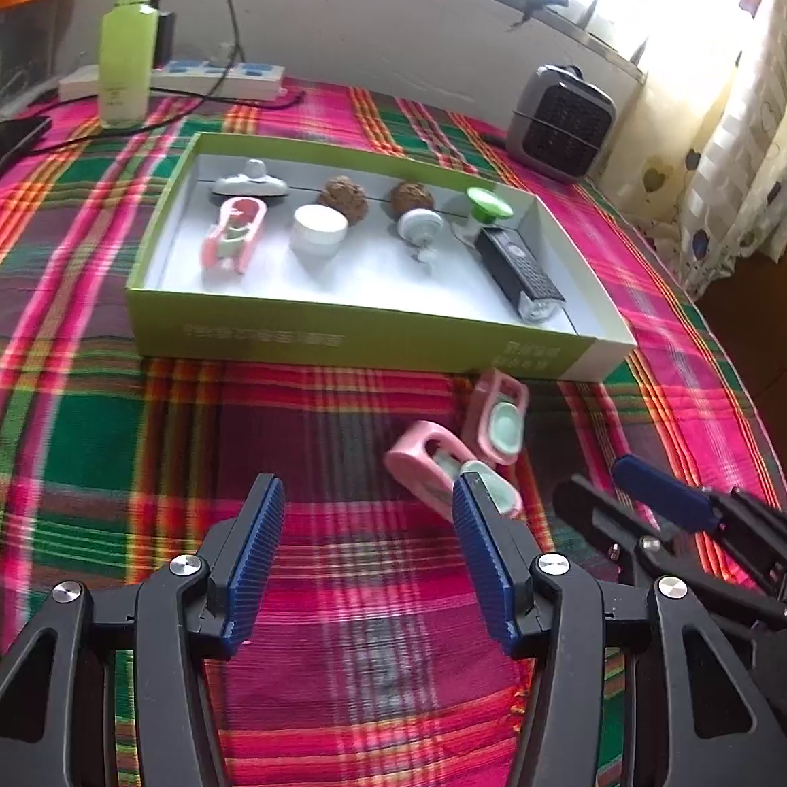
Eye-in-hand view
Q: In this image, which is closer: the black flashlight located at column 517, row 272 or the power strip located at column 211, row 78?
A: Pretty sure it's the black flashlight.
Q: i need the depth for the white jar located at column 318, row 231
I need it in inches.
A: I'd say 7.7 inches.
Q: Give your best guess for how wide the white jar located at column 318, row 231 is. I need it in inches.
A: Close to 1.1 inches.
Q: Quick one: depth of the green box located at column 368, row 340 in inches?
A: Depth: 6.3 inches.
